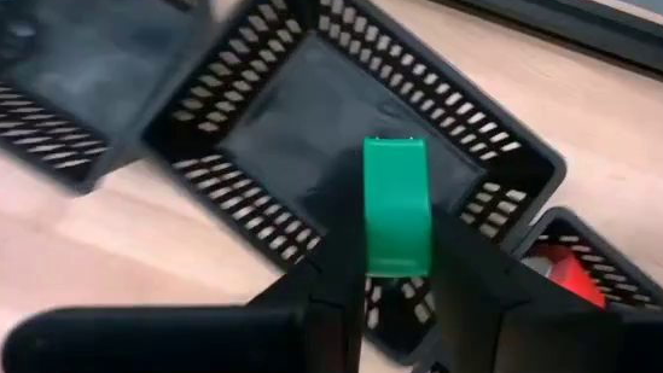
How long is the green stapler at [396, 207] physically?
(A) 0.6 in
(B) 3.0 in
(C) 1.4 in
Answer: (C)
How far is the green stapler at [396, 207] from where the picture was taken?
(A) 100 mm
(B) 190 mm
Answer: (A)
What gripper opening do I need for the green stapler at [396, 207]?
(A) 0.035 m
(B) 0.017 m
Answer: (B)
